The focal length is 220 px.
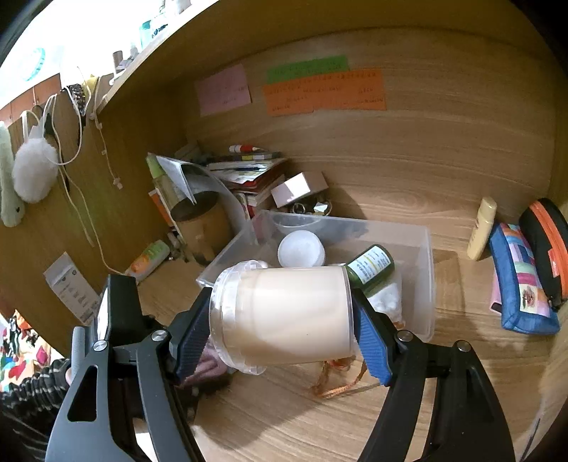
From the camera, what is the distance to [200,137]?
1.538 feet

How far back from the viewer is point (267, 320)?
9.5 centimetres

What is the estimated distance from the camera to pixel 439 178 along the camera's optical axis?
0.880ft

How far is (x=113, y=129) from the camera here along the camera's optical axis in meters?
0.318

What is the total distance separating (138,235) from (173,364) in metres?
0.463

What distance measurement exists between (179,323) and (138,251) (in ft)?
1.477

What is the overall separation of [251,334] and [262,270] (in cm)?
3.6

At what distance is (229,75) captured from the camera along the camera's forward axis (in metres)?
0.335

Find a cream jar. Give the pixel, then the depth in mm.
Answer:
[288, 316], 95 mm

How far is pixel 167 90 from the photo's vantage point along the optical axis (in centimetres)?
38.9

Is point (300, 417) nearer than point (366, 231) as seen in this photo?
Yes

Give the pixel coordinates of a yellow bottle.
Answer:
(481,227)

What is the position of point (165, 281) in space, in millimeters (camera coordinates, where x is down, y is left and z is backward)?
(88, 223, -378)

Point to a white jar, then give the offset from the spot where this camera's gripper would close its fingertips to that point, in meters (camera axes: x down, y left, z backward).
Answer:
(302, 249), offset (-0.019, -0.029, -0.173)

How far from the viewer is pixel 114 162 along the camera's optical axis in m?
0.342

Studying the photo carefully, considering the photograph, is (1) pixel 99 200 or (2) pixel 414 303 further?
(1) pixel 99 200

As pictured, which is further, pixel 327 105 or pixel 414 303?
pixel 327 105

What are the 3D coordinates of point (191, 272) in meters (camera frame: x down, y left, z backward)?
(0.068, 0.168, -0.387)

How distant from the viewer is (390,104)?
247 millimetres

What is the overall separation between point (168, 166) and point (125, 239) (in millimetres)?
215

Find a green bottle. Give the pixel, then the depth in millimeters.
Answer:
(373, 267), 213 millimeters
